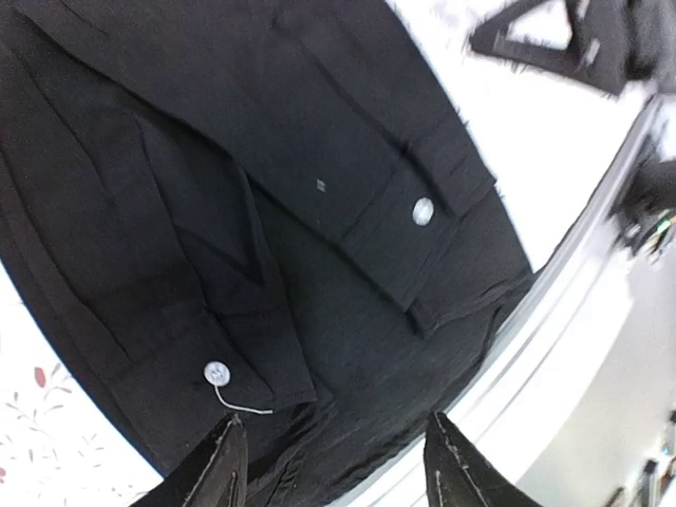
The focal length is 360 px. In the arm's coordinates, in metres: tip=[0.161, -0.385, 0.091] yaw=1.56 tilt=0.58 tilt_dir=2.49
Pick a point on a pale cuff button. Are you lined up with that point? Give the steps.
Pale cuff button: at (217, 374)
Going straight down, the gripper lands at: (280, 363)
Offset right in the picture ≈ -0.029 m
Offset up in the picture ≈ -0.003 m
Picture right, in the arm's axes = (cos(yaw), sin(yaw)) = (cos(1.56), sin(1.56)) = (0.011, 1.000)
Picture up, in the arm's axes = (-sin(yaw), cos(yaw)) = (-1.000, 0.011)
Move = offset right * picture right + offset up * picture up = -0.029 * (0.011, 1.000) + (-0.003) * (-1.000, 0.011) = (0.003, -0.029) m
Target = tip + move = (0.161, -0.385) + (0.003, -0.029) = (0.164, -0.414) m
Distance to move = sqrt(0.003^2 + (-0.029)^2) = 0.029 m
Lined up (within 0.02 m)? 0.029 >= 0.02, so no
